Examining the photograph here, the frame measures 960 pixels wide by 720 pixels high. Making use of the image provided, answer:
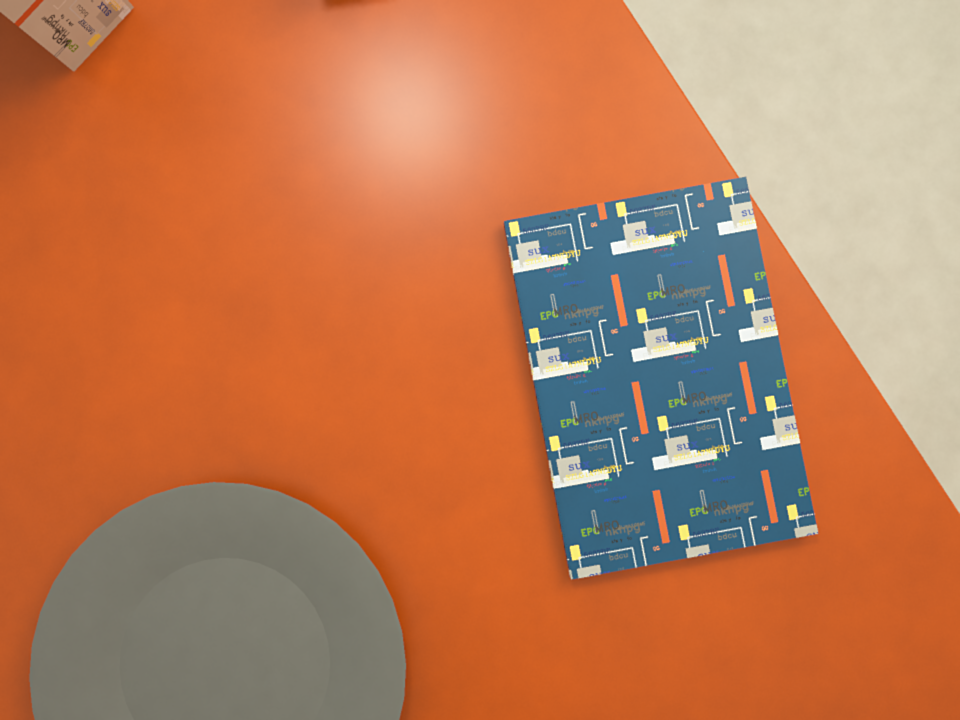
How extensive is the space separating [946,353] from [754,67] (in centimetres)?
53.0

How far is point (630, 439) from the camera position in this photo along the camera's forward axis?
575 millimetres

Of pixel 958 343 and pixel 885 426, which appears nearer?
pixel 885 426

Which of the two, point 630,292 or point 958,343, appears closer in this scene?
point 630,292

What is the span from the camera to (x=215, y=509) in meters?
0.570

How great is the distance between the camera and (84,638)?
1.868ft

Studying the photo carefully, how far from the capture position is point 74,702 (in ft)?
1.856

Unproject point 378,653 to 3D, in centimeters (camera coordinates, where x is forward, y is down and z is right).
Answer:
(56.5, 18.9, -6.5)

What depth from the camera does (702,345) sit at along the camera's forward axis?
0.578 metres

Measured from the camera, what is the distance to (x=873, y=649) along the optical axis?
0.579 m

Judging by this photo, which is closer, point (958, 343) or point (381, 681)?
point (381, 681)

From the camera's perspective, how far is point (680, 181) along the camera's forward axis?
59.5cm

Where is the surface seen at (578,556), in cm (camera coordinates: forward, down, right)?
(57.2, 12.8, 6.4)

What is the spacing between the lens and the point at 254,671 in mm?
575

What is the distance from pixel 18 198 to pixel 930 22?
1343mm

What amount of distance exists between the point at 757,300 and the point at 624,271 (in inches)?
3.54

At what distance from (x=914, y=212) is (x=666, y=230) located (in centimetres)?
95.6

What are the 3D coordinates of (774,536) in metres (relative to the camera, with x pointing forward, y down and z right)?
(0.572, 0.115, 0.192)

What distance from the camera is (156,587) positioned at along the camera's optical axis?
0.578 meters

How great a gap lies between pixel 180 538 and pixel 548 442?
24.9cm

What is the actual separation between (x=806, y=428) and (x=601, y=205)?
202 millimetres
